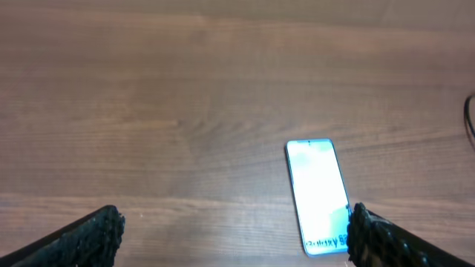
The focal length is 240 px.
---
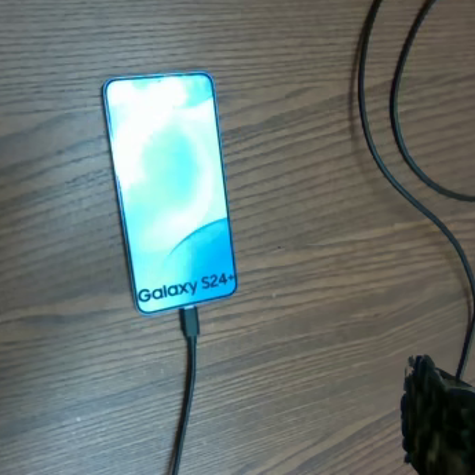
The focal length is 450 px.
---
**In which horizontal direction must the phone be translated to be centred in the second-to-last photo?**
left

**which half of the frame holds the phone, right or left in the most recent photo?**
left

